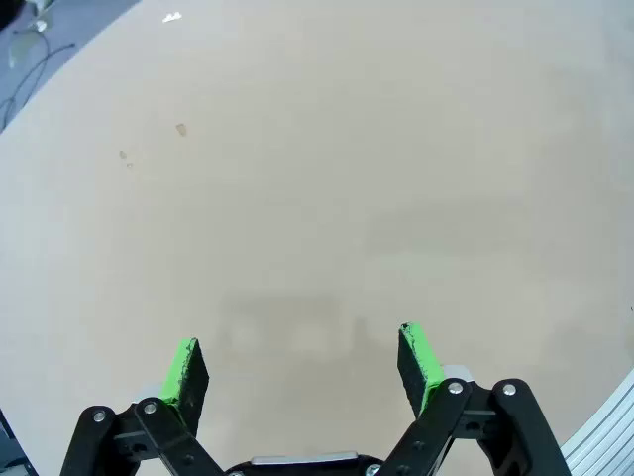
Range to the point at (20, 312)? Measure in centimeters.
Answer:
About 26.9 cm from the camera.
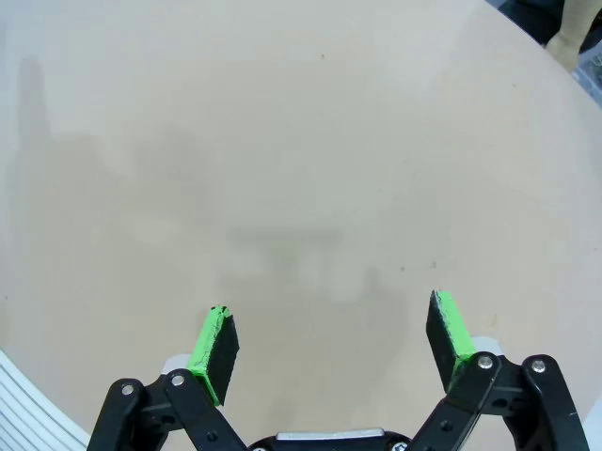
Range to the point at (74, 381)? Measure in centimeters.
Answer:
About 22.9 cm from the camera.
